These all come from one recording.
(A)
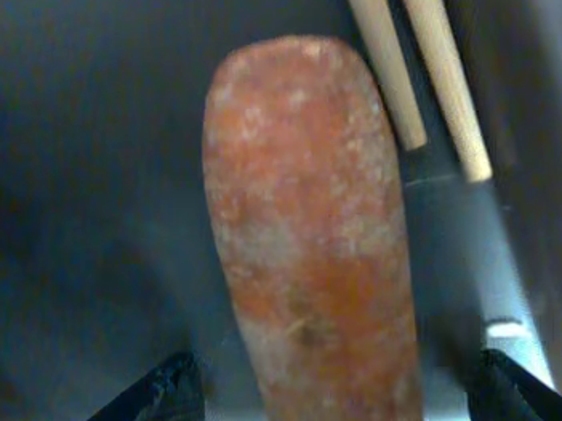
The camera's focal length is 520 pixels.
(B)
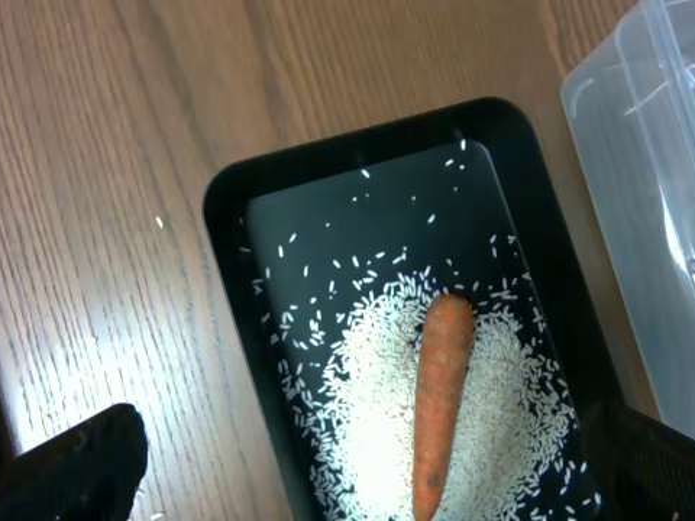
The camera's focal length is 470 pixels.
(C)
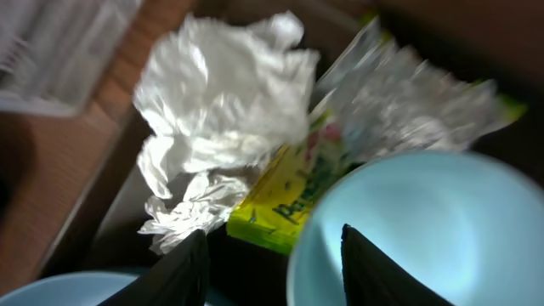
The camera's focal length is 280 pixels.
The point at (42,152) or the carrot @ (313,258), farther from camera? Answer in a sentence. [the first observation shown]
Comparing how far the point at (42,152) and the carrot @ (313,258) are from the camera, the farther is the point at (42,152).
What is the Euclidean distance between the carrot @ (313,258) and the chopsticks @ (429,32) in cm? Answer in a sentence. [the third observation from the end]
Taking depth into account, the carrot @ (313,258) and the chopsticks @ (429,32) are 4.2 centimetres apart.
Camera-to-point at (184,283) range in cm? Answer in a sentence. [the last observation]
The distance between the camera and the point at (184,283) comes out to 7.6 centimetres.
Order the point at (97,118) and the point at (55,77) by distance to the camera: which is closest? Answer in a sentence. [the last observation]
Between the point at (55,77) and the point at (97,118), the nearer to the camera turns out to be the point at (55,77).
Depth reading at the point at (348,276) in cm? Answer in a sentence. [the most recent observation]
The range from the camera to the point at (348,276) is 7.8 centimetres.
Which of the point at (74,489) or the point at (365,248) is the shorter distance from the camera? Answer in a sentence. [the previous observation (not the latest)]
Comparing the point at (74,489) and the point at (365,248), the smaller distance from the camera belongs to the point at (74,489).
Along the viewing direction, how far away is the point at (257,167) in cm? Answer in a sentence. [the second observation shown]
The point at (257,167) has a depth from the camera of 25.3 centimetres.
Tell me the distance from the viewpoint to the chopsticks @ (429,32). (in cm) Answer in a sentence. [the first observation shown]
Seen from the camera, the chopsticks @ (429,32) lie at a depth of 7.9 centimetres.
